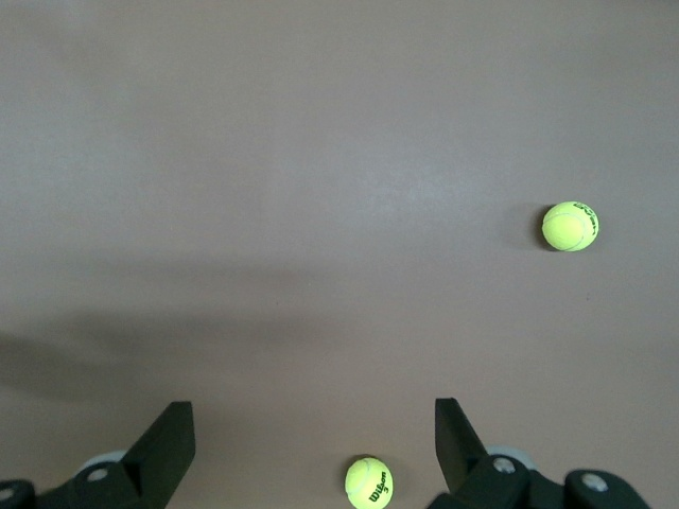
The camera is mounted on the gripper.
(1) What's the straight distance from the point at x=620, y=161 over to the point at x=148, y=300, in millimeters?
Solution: 689
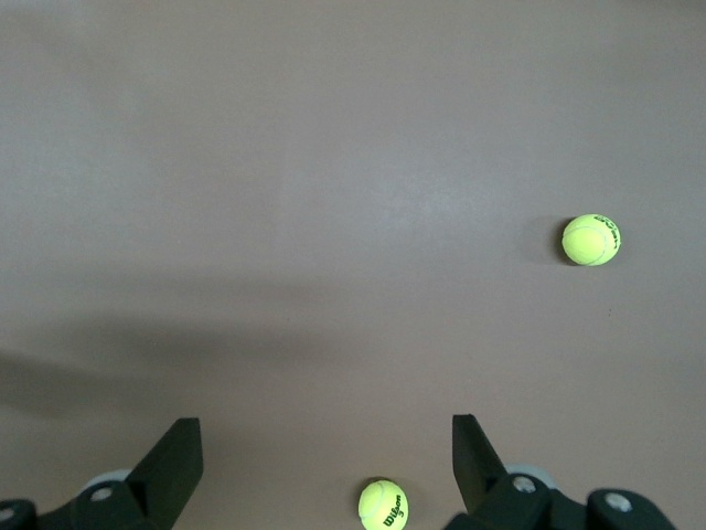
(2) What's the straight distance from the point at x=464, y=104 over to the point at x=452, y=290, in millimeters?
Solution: 247
